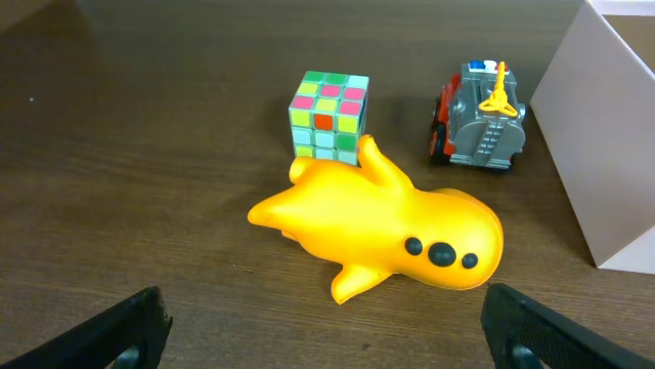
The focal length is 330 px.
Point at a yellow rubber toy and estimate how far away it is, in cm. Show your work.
Pixel: (379, 231)
Opposite edges: (301, 157), (451, 289)
Size in the image = sqrt((451 - 301)^2 + (289 - 157)^2) = 200 px
Actual size ≈ 12.4 cm
Distance from the camera = focal length * actual size / size in the image = 330 * 12.4 / 200 = 20.5 cm
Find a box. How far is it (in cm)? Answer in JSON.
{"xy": [604, 144], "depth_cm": 22.3}
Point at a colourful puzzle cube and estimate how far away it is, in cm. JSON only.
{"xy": [328, 116], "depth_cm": 25.2}
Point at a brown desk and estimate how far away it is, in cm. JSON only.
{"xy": [122, 154], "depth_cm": 30.9}
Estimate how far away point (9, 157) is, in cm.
31.1
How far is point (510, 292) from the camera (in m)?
0.085
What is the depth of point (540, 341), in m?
0.071
